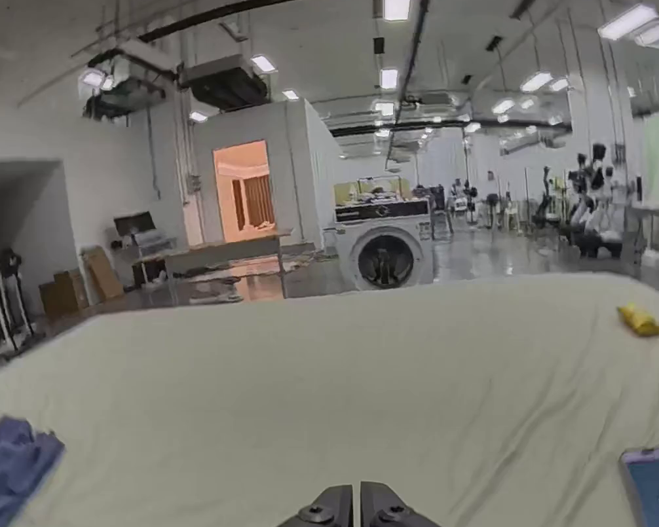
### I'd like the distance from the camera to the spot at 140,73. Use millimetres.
5779

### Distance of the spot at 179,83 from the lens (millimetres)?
6008

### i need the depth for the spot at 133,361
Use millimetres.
788

